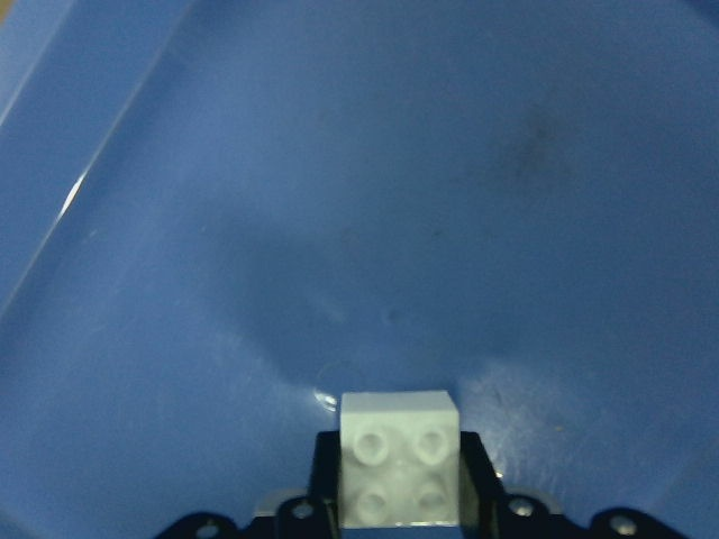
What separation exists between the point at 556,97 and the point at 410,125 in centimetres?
4.5

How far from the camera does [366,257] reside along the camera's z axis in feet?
0.562

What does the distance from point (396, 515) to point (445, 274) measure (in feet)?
0.242

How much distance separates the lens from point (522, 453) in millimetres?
178

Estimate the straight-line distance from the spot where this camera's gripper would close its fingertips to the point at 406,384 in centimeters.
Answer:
2.5

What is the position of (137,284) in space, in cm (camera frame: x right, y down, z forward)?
(-7.7, 0.4, 17.8)

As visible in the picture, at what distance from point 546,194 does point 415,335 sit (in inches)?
2.43

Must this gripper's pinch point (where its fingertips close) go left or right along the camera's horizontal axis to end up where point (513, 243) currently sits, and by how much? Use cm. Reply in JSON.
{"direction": "right", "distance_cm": 3.6}

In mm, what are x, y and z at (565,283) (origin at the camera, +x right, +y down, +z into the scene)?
(66, 4, 168)

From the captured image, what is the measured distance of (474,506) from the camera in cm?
12.8

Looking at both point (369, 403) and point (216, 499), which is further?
point (216, 499)

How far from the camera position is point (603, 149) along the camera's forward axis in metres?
0.161

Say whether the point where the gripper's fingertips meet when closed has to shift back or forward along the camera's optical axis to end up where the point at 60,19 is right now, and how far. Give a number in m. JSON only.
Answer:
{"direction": "back", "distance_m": 0.019}

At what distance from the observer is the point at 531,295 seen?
0.169 m

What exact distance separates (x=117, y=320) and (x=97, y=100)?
0.239 feet

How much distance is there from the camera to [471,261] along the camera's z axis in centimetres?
16.9

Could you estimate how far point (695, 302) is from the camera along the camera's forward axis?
0.166 metres

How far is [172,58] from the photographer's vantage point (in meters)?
0.165

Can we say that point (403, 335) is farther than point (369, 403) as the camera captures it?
Yes

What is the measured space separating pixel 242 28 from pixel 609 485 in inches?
7.62

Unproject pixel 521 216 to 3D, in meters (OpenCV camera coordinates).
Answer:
(0.051, -0.018, 0.166)

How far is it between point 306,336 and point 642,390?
113 mm

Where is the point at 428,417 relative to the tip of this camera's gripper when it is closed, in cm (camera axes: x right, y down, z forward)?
(0.6, -1.7, -1.5)

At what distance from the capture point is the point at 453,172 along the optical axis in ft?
0.542

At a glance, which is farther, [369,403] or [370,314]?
[370,314]
